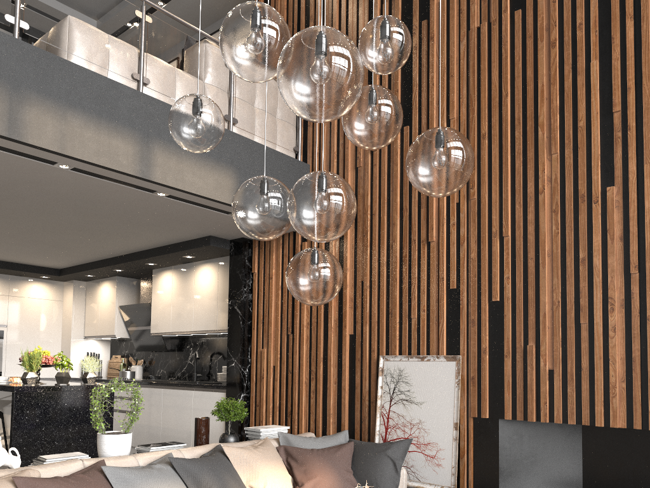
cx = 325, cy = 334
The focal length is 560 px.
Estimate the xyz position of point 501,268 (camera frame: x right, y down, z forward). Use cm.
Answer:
(127, -47, 398)

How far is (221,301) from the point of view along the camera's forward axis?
6081 mm

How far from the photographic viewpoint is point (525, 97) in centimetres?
394

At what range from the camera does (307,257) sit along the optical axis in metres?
2.21

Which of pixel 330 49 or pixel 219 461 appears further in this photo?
pixel 219 461

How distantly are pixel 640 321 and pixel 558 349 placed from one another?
504mm

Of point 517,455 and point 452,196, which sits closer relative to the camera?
point 517,455

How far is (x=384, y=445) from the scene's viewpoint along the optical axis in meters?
4.04

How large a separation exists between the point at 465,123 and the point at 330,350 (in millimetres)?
2136

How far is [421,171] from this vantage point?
190 cm

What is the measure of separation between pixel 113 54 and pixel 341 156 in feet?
6.60

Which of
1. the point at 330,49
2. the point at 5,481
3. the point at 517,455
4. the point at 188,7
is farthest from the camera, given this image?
the point at 188,7

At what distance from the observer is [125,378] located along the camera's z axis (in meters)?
7.05

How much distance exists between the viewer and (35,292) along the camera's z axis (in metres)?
7.86

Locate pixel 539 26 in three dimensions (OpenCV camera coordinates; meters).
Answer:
(1.49, -2.14, 3.87)

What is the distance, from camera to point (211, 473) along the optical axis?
10.8 feet

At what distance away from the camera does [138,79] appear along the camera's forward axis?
155 inches

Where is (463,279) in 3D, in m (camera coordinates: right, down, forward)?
(1.04, -0.41, 4.15)

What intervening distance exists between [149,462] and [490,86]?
11.7ft

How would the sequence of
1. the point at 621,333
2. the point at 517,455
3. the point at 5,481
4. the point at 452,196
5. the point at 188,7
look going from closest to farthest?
the point at 5,481 < the point at 621,333 < the point at 517,455 < the point at 452,196 < the point at 188,7

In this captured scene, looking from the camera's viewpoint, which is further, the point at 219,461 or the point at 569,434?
the point at 569,434

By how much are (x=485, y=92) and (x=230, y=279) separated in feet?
9.67

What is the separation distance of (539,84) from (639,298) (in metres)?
1.63
